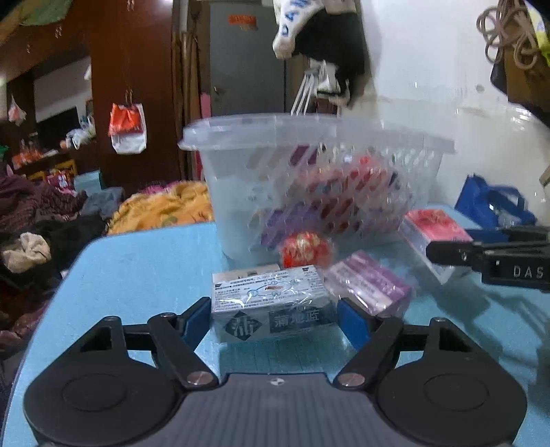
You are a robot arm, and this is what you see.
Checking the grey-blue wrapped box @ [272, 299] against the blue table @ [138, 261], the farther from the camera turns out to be the blue table.
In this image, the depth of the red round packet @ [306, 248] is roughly 21.1 cm.
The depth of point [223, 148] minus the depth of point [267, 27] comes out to -168.6 cm.
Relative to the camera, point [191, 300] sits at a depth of 20.6 cm.
